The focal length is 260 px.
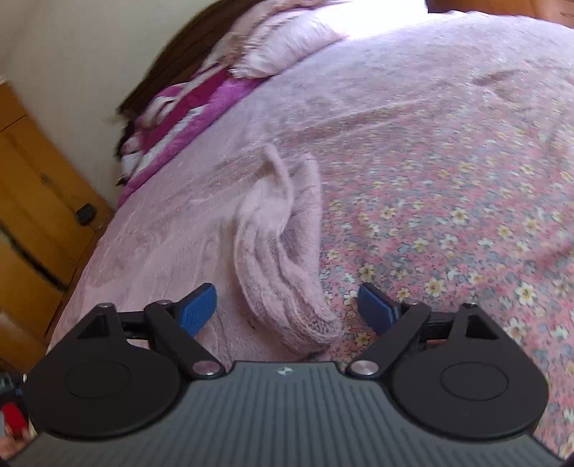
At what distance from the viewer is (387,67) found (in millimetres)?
397

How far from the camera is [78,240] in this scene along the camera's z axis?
191.1 cm

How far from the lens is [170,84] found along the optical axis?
67.91 inches

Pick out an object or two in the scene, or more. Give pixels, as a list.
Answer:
- pink sweater (276, 252)

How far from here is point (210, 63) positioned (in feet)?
4.99

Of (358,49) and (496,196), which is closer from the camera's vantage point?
(496,196)

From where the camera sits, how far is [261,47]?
0.94m

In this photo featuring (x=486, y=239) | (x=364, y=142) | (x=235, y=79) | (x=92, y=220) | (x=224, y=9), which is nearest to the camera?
(x=486, y=239)

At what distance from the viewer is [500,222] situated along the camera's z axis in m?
0.12

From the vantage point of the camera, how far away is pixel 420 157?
0.20 m

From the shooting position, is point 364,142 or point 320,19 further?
point 320,19

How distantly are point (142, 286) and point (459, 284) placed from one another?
0.34m

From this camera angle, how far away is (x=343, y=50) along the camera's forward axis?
734 mm

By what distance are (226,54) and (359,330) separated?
1.65m

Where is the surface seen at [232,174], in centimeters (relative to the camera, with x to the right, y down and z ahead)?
(-8.2, -7.5, 39.2)

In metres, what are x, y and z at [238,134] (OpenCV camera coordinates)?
(-0.118, -0.215, 0.613)

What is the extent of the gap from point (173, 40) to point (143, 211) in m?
1.60

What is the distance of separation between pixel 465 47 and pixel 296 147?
1.140 feet
